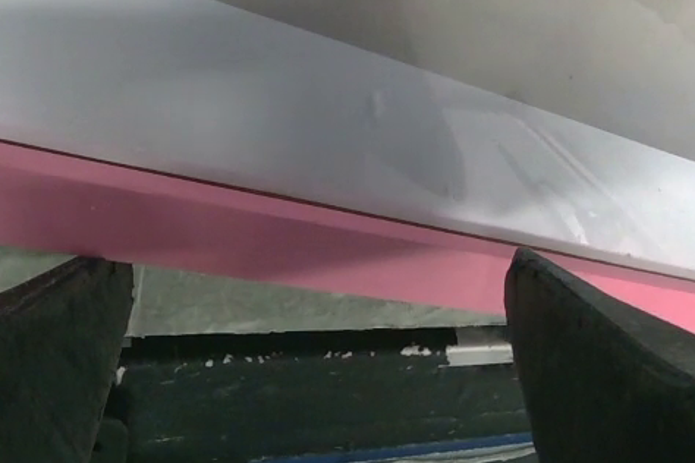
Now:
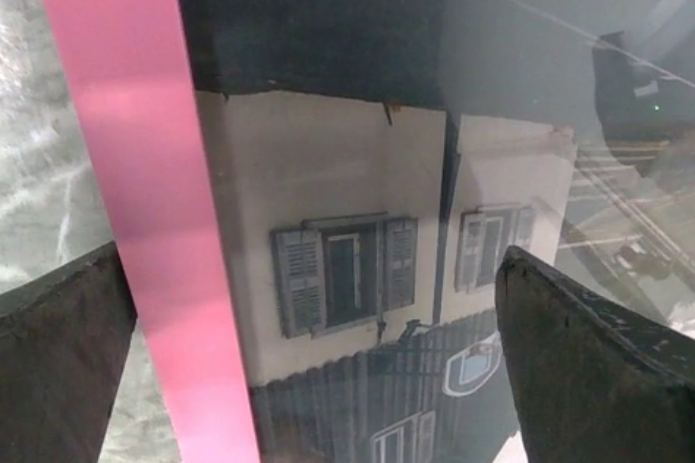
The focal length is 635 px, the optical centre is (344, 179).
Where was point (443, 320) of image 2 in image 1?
out of view
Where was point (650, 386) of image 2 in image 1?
on the gripper
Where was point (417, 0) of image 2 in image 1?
out of view
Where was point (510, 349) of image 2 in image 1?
on the gripper
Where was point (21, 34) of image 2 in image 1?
out of view
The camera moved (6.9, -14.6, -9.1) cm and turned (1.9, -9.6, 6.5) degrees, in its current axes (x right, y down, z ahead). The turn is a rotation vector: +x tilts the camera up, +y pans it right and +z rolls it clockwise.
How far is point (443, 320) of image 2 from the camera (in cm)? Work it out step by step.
Match in image 1: out of view, so can't triangulate
Depth by eye ≈ 18.3 cm
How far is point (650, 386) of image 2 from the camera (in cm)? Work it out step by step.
Match in image 1: it moves with the camera, so can't triangulate
Depth by eye ≈ 7.5 cm
